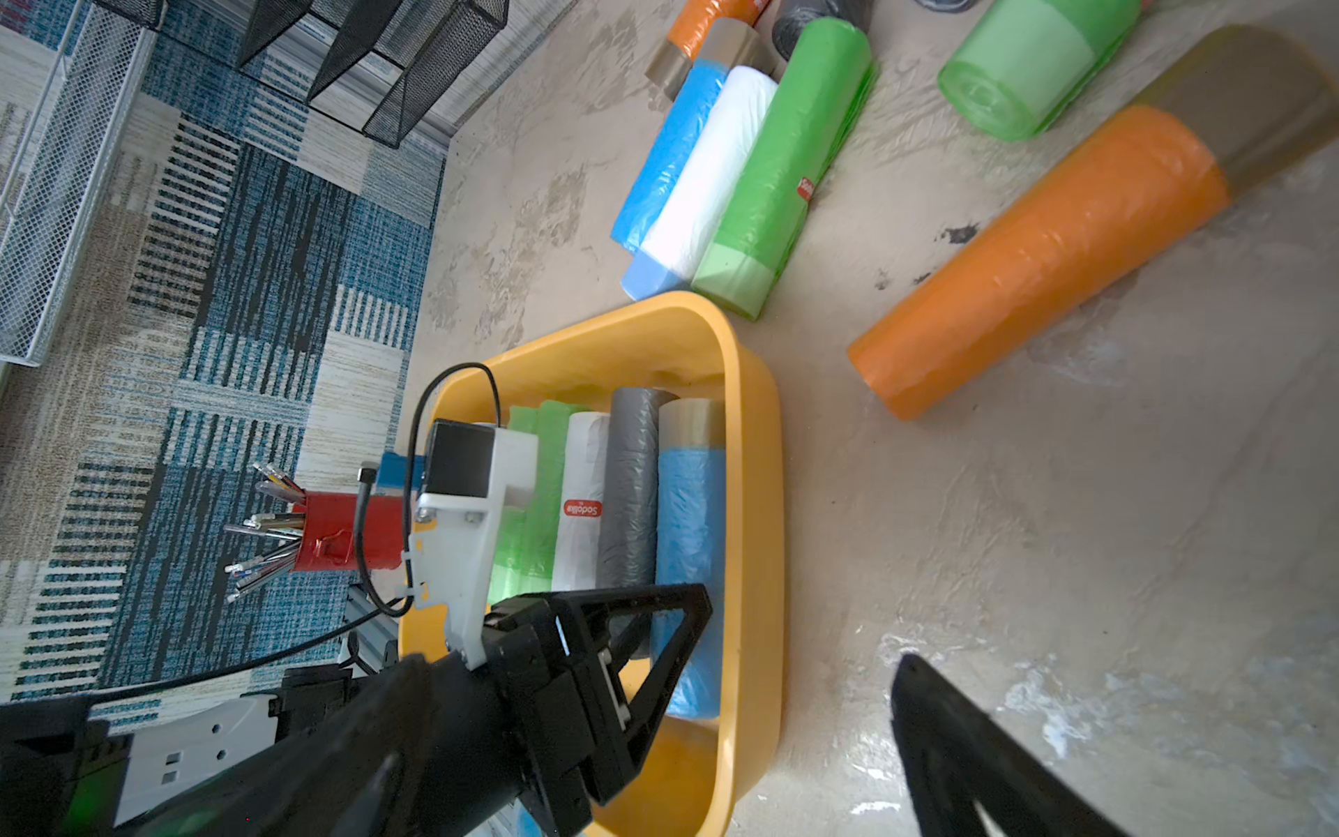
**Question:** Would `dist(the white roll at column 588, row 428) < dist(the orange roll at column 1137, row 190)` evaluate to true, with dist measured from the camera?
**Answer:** no

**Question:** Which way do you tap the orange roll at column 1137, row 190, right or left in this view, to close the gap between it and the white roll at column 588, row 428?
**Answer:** left

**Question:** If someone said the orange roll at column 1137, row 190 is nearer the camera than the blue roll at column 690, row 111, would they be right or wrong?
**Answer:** right

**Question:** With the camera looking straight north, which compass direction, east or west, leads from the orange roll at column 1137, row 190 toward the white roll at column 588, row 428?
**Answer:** west

